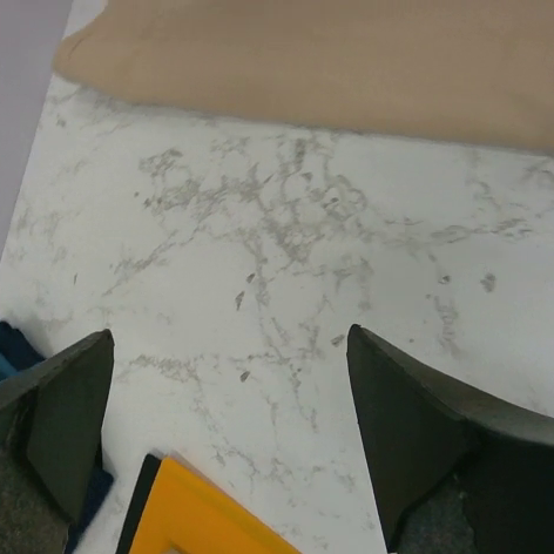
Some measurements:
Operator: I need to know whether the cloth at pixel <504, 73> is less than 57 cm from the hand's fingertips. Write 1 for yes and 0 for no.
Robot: 1
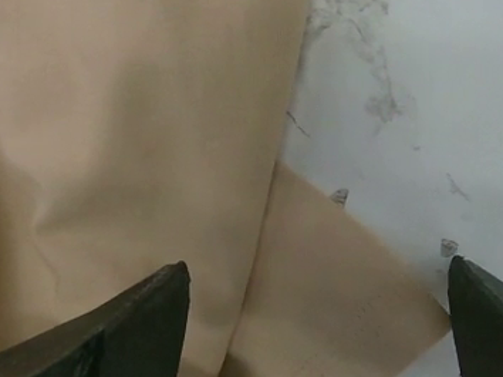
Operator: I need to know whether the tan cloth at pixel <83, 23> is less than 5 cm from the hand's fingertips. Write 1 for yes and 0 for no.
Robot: 0
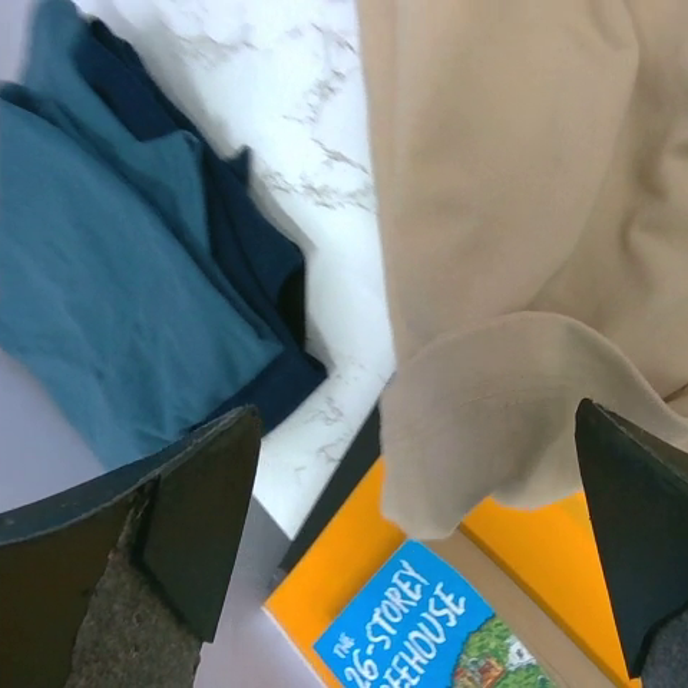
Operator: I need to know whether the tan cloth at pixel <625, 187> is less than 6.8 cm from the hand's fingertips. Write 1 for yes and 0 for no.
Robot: 0
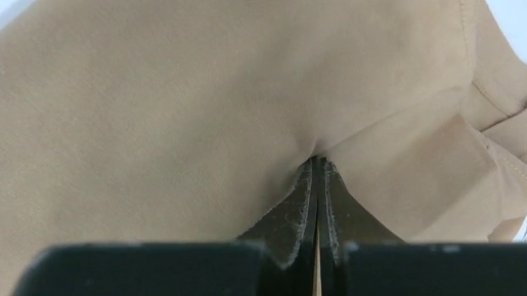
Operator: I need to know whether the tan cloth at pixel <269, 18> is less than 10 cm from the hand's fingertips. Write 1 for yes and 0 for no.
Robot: 1
